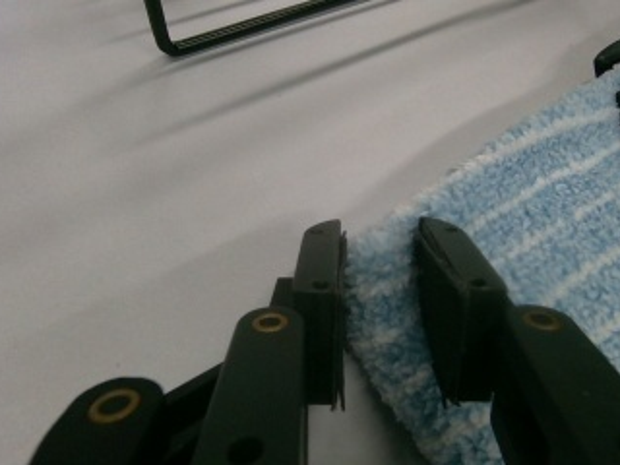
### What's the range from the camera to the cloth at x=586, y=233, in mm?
Around 104 millimetres

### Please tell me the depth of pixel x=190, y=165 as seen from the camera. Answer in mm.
Around 122 millimetres

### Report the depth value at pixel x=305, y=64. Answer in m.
Around 0.145 metres

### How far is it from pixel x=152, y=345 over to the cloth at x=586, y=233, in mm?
Around 112 millimetres

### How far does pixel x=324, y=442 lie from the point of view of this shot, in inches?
Around 3.8 inches

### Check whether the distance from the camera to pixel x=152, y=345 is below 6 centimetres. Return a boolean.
False

